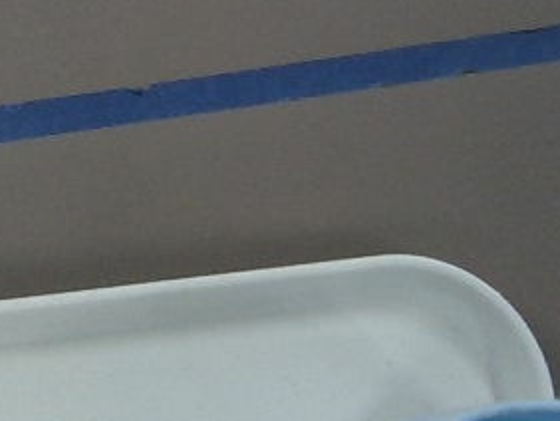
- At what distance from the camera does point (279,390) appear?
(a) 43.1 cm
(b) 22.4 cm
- (b)
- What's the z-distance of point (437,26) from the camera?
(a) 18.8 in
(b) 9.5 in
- (b)
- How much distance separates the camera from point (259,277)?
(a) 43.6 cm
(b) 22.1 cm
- (b)
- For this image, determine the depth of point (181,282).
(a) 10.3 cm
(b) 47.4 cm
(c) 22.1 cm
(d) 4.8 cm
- (c)
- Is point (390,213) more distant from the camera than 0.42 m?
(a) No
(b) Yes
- (a)
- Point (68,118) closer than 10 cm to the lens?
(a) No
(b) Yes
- (a)
